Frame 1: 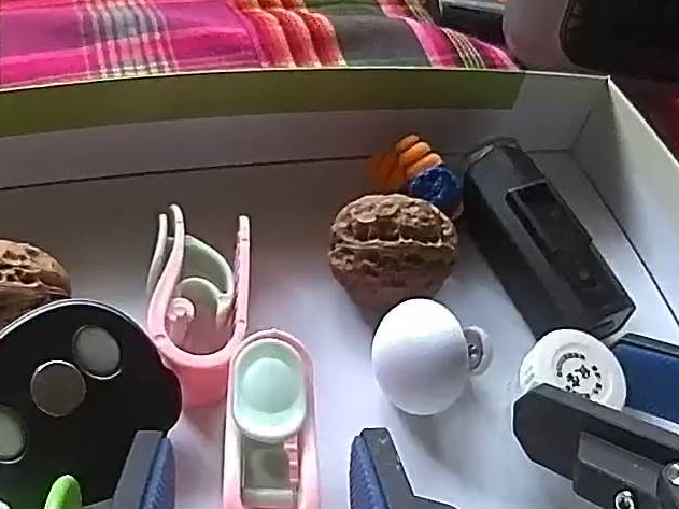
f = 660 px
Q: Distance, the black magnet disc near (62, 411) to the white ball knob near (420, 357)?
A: Approximately 7.5 cm
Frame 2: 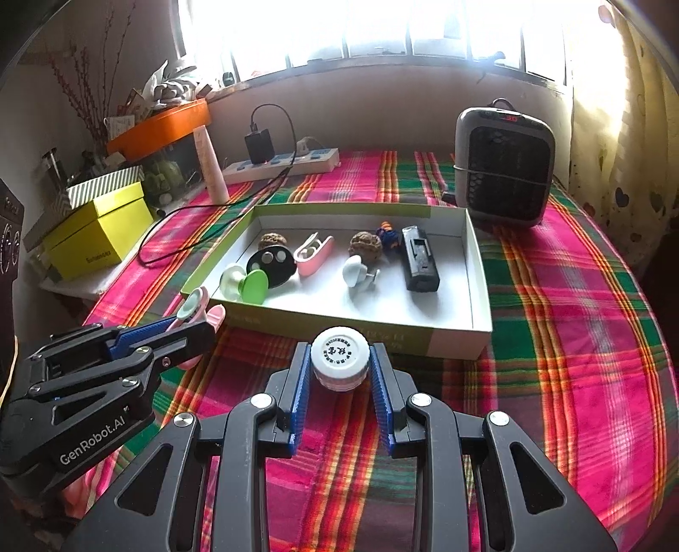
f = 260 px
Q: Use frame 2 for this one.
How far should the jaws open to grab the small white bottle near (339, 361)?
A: Approximately 2.6 cm
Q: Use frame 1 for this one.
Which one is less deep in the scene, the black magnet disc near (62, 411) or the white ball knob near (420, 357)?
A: The black magnet disc
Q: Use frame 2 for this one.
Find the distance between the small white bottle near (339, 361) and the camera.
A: Approximately 11.0 cm
